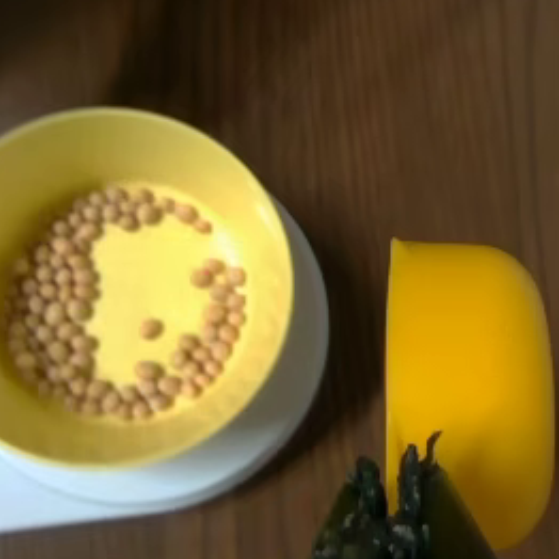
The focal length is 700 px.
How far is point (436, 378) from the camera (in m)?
0.12
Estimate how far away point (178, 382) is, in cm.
26.5
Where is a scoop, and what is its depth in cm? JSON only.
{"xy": [468, 340], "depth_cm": 12.9}
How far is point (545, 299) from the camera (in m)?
0.35
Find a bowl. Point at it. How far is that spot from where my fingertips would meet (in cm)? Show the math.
Where the fingertips would meet: pixel (372, 534), depth ~ 9.5 cm
Bowl: pixel (92, 148), depth ~ 24.8 cm
Forward = object depth - fingertip depth = 24.8 - 9.5 = 15.3 cm
Right of the fingertips ~ -10.1 cm
Down from the fingertips ~ -8.2 cm
Distance = sqrt(forward**2 + right**2 + down**2) = sqrt(15.3**2 + (-10.1)**2 + (-8.2)**2) = 20.1 cm
